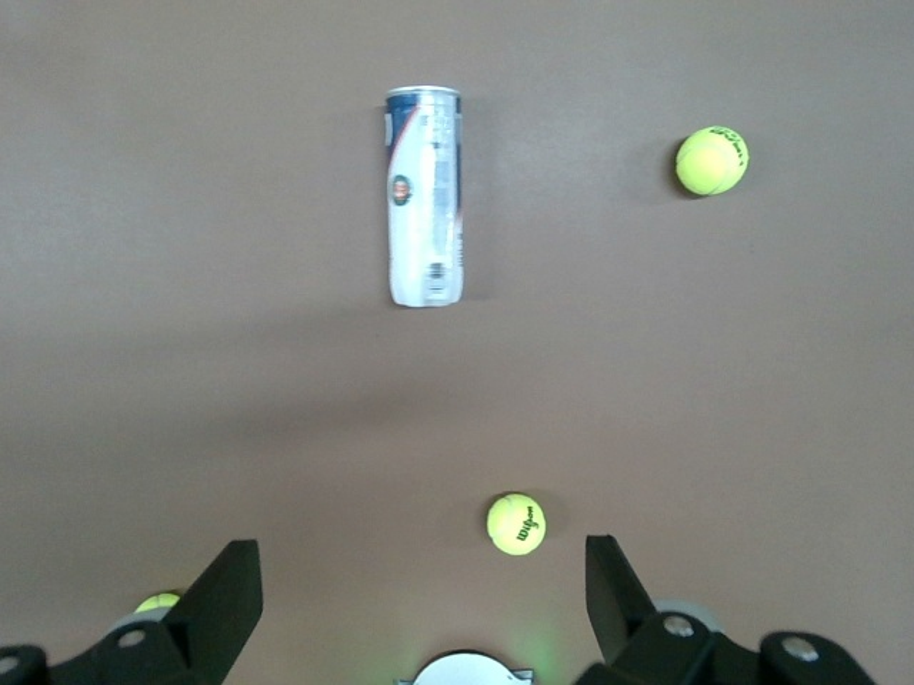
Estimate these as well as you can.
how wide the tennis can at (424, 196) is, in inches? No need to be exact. 3
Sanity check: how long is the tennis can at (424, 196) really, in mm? 211
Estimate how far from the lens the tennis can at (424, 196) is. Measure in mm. 538
